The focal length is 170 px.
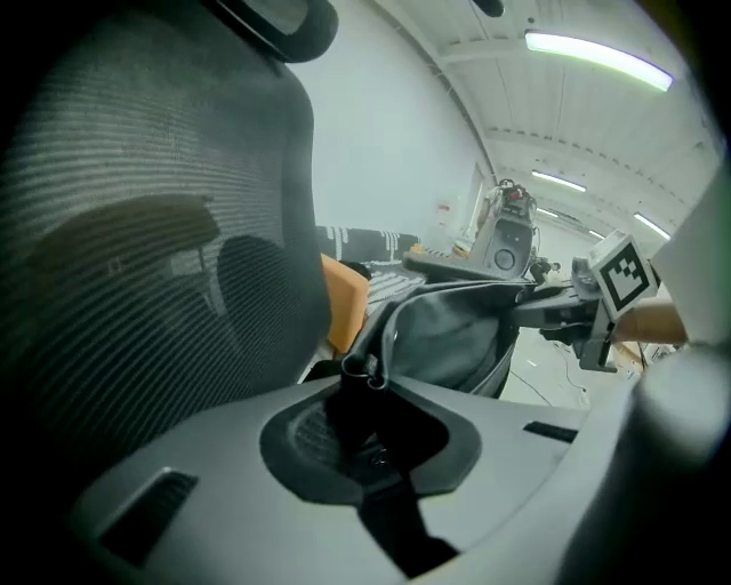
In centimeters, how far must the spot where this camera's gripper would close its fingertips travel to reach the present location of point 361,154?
157.8

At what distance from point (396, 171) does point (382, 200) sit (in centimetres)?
34.9

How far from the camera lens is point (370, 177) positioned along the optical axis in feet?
4.413

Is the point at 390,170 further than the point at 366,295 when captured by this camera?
Yes

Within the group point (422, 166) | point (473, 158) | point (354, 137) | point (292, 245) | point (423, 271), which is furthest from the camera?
point (473, 158)

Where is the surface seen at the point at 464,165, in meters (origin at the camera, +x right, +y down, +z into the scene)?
(1.725, -2.179, 2.343)

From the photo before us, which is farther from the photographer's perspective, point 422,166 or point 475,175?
point 475,175

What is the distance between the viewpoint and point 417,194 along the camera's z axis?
1.852 m

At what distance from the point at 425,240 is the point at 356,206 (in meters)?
1.315

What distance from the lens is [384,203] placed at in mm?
1586

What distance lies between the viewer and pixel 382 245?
167.2 cm

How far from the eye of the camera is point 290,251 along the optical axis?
217 millimetres

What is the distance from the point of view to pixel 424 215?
6.892 feet

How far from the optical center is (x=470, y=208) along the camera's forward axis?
3042mm

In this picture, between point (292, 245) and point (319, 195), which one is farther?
point (319, 195)

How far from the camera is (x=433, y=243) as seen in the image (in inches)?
97.41

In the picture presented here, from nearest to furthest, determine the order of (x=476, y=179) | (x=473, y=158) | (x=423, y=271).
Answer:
(x=423, y=271), (x=473, y=158), (x=476, y=179)

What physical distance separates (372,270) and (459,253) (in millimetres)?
2091

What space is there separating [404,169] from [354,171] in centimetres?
67.3

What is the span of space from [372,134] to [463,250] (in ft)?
7.740

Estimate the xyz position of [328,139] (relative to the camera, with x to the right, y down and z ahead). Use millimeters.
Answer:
(-248, -1053, 962)

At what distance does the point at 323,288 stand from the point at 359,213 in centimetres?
132.3

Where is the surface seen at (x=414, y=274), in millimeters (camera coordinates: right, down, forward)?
(437, -145, 1476)

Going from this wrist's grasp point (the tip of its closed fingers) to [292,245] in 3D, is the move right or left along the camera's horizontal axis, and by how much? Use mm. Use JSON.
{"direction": "left", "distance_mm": 104}

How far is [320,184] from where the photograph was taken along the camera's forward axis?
3.597 feet

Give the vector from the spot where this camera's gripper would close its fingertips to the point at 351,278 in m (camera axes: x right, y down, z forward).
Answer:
(-0.064, -0.110, 0.632)
